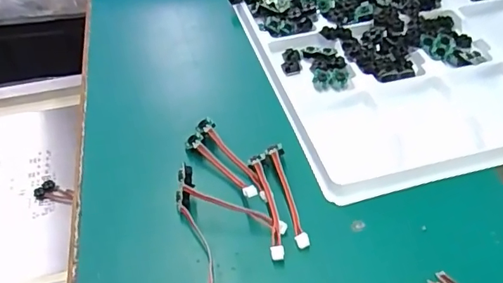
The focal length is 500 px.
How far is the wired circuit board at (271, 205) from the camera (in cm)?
34.2
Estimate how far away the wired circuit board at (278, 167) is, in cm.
34.7
